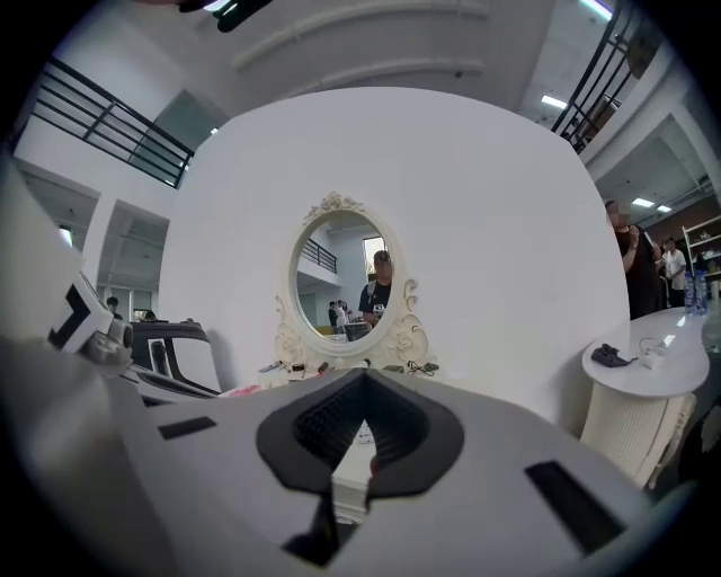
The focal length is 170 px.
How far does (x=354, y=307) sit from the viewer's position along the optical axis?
67.4cm

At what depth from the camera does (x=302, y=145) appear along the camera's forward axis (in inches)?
31.10

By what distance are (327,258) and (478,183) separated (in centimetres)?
75.4

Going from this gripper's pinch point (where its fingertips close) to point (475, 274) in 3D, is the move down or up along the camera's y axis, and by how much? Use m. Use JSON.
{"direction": "up", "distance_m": 0.098}

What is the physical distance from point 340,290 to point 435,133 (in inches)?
37.00

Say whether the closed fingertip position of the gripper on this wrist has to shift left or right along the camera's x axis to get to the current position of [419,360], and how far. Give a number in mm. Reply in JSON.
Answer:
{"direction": "right", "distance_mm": 202}

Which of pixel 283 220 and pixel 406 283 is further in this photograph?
pixel 283 220

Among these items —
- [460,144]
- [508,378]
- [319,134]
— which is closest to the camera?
[508,378]

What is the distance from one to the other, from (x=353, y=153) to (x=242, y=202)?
27.24 inches

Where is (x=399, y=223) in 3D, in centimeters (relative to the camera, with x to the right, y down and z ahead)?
(14.0, -25.0, 64.8)

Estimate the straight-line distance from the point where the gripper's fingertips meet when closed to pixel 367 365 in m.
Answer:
0.54

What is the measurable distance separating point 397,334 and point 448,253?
0.36 metres

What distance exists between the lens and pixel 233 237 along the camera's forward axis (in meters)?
0.82

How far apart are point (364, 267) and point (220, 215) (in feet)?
3.33

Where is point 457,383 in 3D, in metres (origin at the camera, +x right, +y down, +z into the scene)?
(0.337, 0.350, 0.519)

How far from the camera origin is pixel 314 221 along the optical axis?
731 mm

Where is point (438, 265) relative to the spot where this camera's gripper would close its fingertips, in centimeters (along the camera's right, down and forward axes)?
(28.2, -13.1, 49.1)

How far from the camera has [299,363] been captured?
649 millimetres

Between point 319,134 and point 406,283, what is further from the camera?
point 319,134

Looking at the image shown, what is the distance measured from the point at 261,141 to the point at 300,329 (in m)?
1.27

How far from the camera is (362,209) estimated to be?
0.68 metres

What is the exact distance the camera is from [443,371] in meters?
0.49

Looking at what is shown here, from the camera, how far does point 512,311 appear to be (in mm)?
520

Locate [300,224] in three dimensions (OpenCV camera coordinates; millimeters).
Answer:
(-298, -287, 739)

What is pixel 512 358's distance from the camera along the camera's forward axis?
1.633 feet

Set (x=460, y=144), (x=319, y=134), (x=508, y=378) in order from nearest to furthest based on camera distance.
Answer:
(x=508, y=378)
(x=460, y=144)
(x=319, y=134)

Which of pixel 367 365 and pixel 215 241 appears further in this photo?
pixel 215 241
